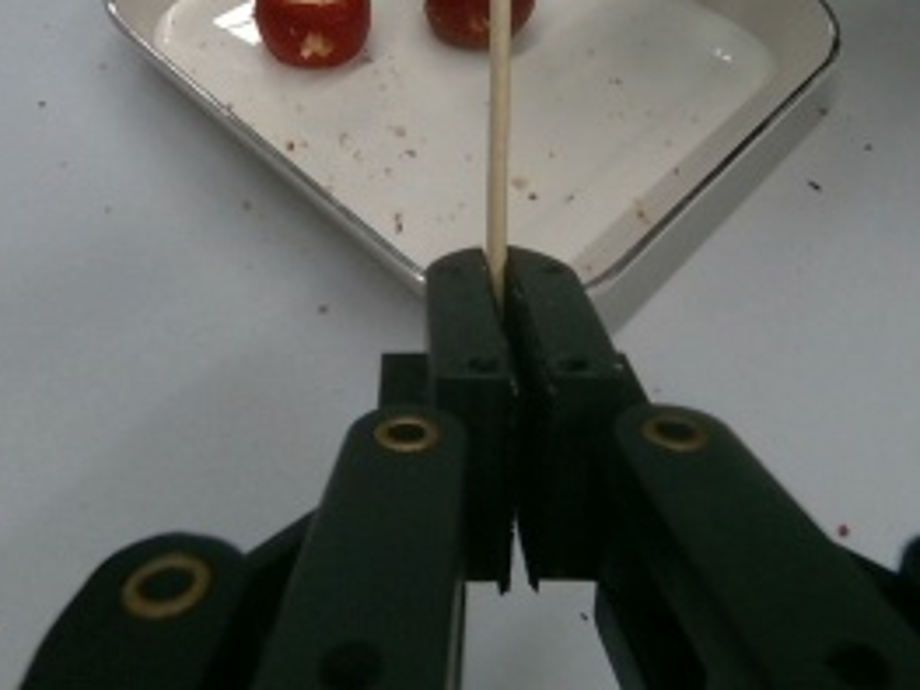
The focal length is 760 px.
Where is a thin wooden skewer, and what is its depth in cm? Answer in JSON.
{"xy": [498, 264], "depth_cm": 9.6}
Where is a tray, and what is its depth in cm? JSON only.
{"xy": [676, 43], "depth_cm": 21.3}
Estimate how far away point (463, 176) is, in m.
0.178
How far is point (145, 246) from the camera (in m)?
0.164
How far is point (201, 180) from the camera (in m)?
0.176
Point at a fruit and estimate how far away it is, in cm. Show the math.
Location: (313, 1)
Edge pixels: (257, 12), (369, 12)
Span in the image = 369 - 257 = 112 px
Physical span ~ 2.7 cm
Distance from the camera = focal length * physical span / span in the image = 760 * 2.7 / 112 = 18.3 cm
